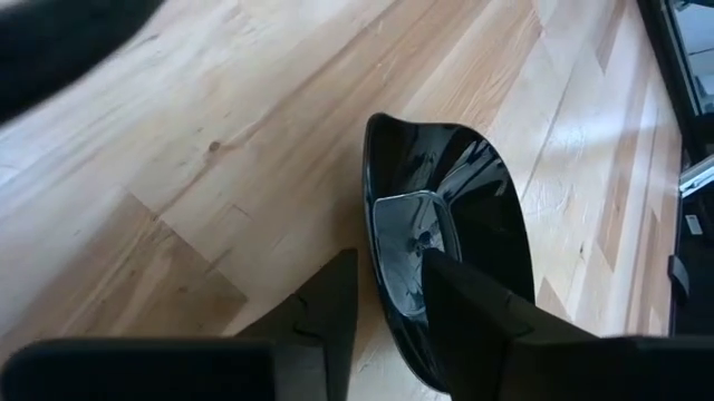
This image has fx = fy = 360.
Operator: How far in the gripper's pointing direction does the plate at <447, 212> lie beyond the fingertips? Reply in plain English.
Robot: The remaining forward travel before the fingers are even with the plate at <447, 212> is 2.9 cm.
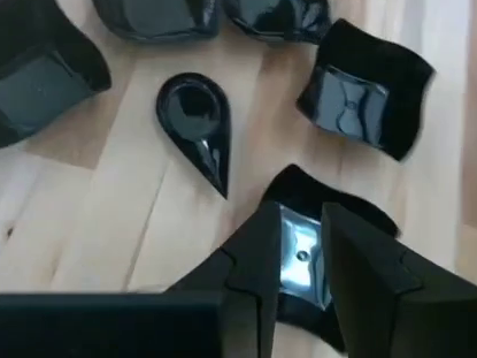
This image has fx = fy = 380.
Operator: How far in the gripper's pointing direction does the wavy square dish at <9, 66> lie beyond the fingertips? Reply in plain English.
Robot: The remaining forward travel before the fingers are even with the wavy square dish at <9, 66> is 13.4 cm.
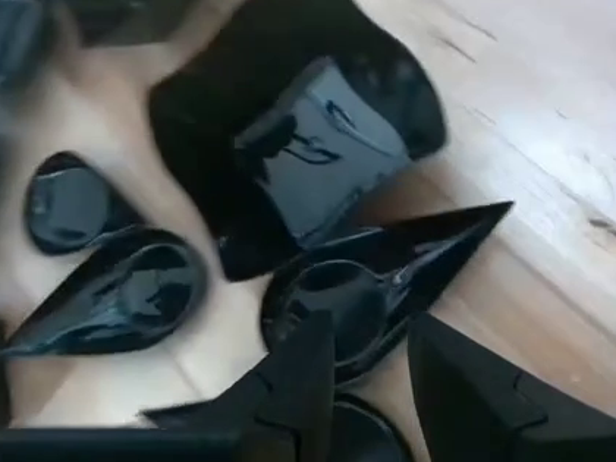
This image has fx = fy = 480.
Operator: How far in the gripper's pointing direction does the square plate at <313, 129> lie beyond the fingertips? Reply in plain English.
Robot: The remaining forward travel before the fingers are even with the square plate at <313, 129> is 9.3 cm.
